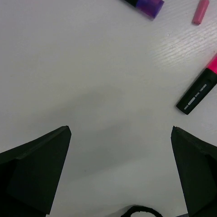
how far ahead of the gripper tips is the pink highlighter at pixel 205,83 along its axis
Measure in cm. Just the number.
11.2
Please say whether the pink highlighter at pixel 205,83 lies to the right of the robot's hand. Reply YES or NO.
YES
